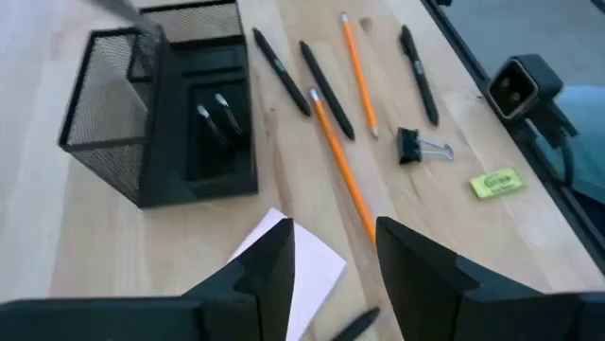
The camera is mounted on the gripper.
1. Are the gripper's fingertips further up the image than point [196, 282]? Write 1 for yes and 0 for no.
1
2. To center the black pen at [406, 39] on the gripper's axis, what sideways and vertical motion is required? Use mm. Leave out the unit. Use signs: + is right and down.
105, -81
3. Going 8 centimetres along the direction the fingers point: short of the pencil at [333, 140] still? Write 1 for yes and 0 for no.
1
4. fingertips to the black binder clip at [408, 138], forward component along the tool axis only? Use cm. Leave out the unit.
17.7
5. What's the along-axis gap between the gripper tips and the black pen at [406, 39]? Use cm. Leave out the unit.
28.4
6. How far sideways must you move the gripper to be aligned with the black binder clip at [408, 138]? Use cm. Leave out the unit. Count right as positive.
8.4
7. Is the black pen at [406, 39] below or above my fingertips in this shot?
above
